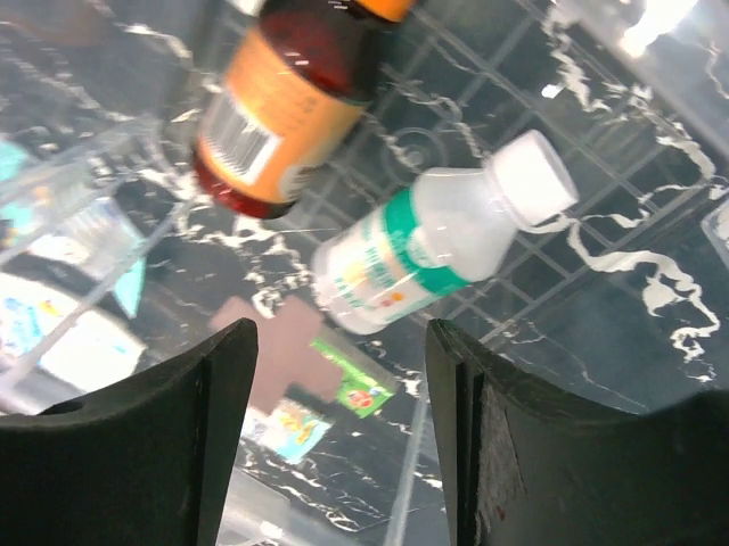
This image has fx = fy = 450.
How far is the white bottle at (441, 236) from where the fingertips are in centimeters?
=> It's 4.6 centimeters.
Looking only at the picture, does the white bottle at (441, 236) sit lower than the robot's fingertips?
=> No.
